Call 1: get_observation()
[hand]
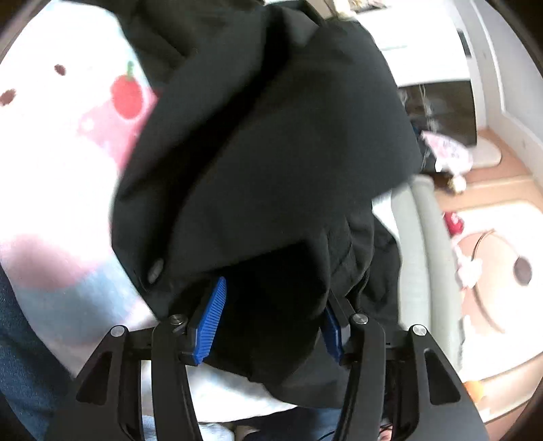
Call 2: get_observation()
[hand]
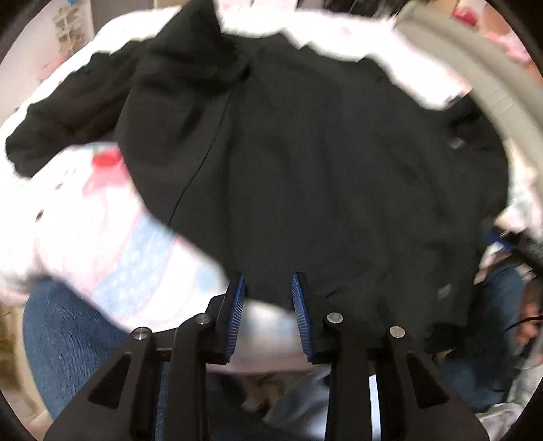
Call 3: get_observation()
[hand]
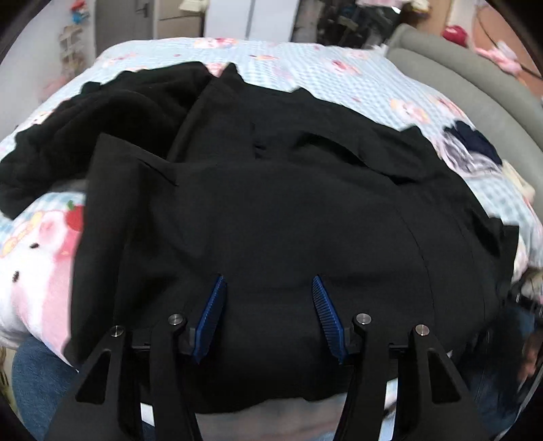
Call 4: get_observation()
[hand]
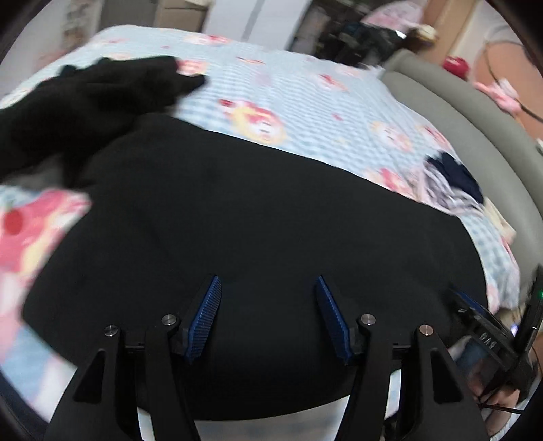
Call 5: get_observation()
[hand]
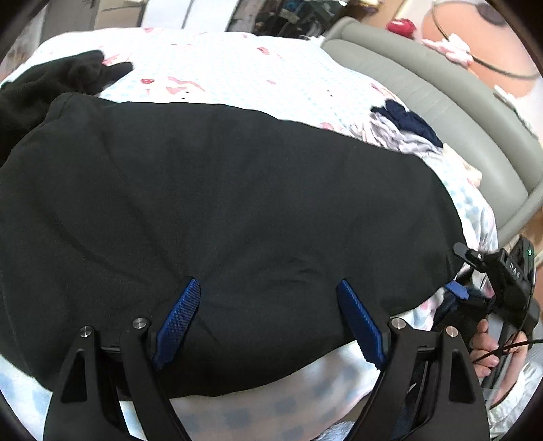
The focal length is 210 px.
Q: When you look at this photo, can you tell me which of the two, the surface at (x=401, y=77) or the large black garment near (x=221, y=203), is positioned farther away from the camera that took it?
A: the surface at (x=401, y=77)
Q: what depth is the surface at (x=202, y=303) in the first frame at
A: approx. 86 millimetres
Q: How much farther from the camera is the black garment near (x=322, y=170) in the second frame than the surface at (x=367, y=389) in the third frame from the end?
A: 128 millimetres
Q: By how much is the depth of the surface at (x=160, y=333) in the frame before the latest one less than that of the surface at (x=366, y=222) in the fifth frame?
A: 93 millimetres
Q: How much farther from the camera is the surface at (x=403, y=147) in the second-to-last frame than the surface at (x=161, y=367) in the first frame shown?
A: 502 millimetres
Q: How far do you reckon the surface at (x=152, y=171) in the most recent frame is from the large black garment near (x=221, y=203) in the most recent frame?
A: approx. 56 millimetres
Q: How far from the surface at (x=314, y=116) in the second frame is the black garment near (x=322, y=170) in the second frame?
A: approx. 56 millimetres
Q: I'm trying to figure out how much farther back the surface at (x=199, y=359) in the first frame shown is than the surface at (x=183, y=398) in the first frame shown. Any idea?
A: approx. 22 millimetres
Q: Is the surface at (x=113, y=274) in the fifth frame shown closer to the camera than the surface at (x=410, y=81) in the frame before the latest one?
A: yes
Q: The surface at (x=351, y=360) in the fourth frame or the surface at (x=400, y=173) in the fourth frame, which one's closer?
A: the surface at (x=351, y=360) in the fourth frame
